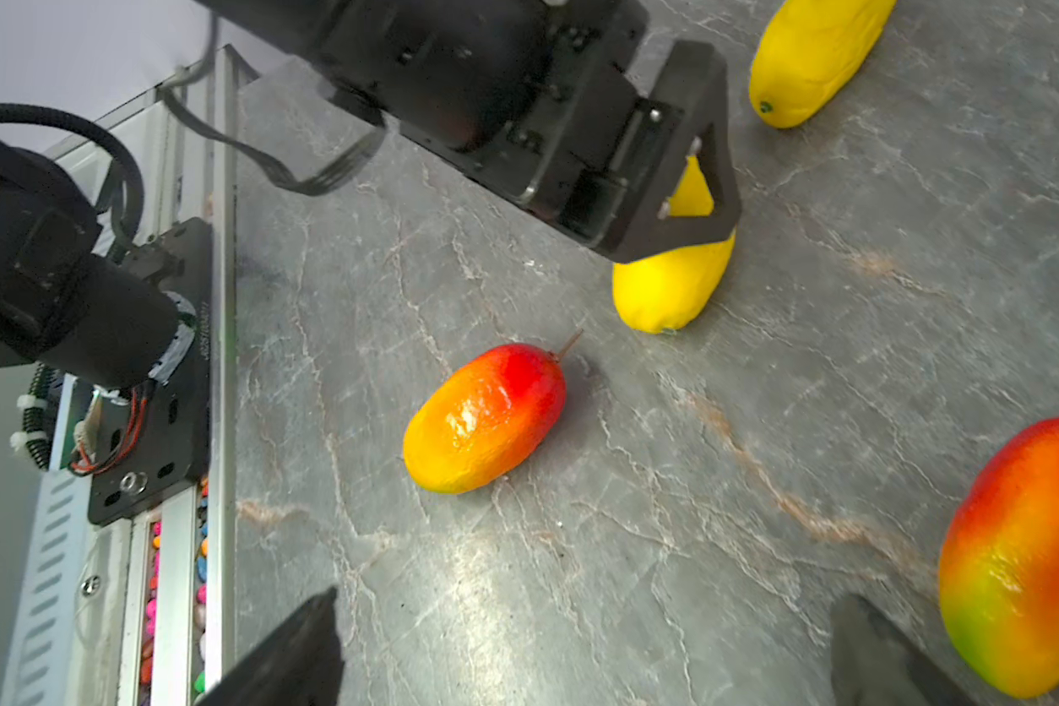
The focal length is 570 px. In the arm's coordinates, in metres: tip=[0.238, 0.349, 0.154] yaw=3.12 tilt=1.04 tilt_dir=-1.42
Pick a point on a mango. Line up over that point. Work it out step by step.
Mango: at (1055, 535)
Where the gripper would land: (686, 651)
Offset right in the image ≈ 0.114 m
Offset up in the image ≈ 0.023 m
Image right, in the arm's axes = (cos(yaw), sin(yaw)) = (cos(3.12), sin(3.12)) = (-1.000, 0.022)
Image up, in the arm's axes = (-sin(yaw), cos(yaw)) = (-0.022, -1.000)
Move = offset right · image right + offset up · image up = 0.114 · (-1.000, 0.022) + 0.023 · (-0.022, -1.000) = (-0.115, -0.020) m
New position = tip + move = (0.238, 0.349) + (-0.115, -0.020) = (0.123, 0.329) m
Distance to move = √((-0.115)² + (-0.020)²) = 0.117 m
Already lined up (within 0.02 m)? 0.117 ≥ 0.02, so no
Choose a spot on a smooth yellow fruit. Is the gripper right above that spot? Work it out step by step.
Smooth yellow fruit: at (823, 32)
Where the gripper would land: (686, 651)
Offset right in the image ≈ 0.100 m
Offset up in the image ≈ 0.245 m
Image right, in the arm's axes = (cos(yaw), sin(yaw)) = (cos(3.12), sin(3.12)) = (-1.000, 0.022)
Image up, in the arm's axes = (-sin(yaw), cos(yaw)) = (-0.022, -1.000)
Move = offset right · image right + offset up · image up = 0.100 · (-1.000, 0.022) + 0.245 · (-0.022, -1.000) = (-0.105, -0.243) m
New position = tip + move = (0.238, 0.349) + (-0.105, -0.243) = (0.133, 0.106) m
Distance to move = √((-0.105)² + (-0.243)²) = 0.265 m
Lined up (within 0.02 m)? 0.265 ≥ 0.02, so no
